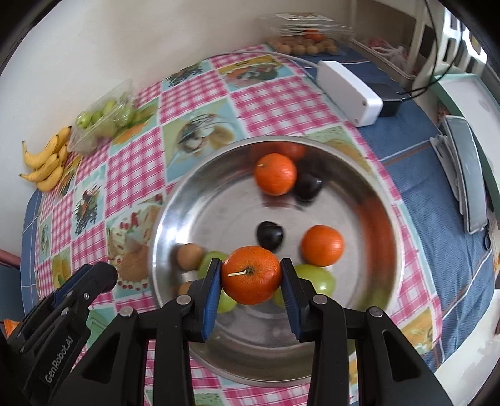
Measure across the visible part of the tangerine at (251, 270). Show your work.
Real size ≈ 3.6 cm
Opposite edges: (251, 245), (251, 305)
Size in pixels = 305 - 245 = 60 px
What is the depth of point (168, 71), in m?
0.324
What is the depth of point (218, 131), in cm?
23.9
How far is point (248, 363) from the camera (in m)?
0.133
